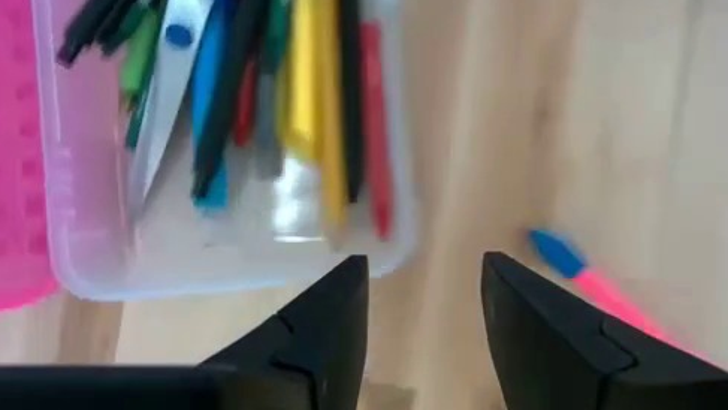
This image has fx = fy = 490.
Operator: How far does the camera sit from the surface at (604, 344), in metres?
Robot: 0.063m
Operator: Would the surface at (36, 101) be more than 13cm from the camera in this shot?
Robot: Yes
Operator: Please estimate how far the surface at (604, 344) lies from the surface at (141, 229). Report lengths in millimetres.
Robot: 187mm
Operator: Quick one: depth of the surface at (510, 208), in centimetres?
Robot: 19.8cm
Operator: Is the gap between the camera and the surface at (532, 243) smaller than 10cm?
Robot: No
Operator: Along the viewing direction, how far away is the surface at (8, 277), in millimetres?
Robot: 203mm
